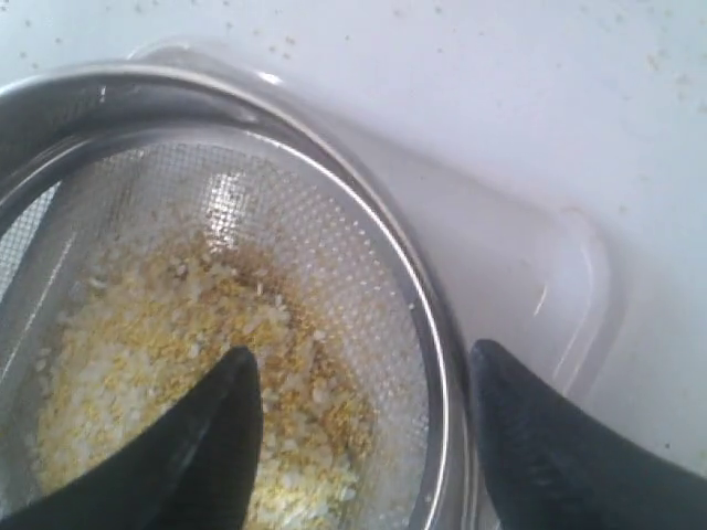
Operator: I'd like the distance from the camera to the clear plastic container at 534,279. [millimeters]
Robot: 169
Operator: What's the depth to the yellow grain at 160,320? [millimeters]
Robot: 188
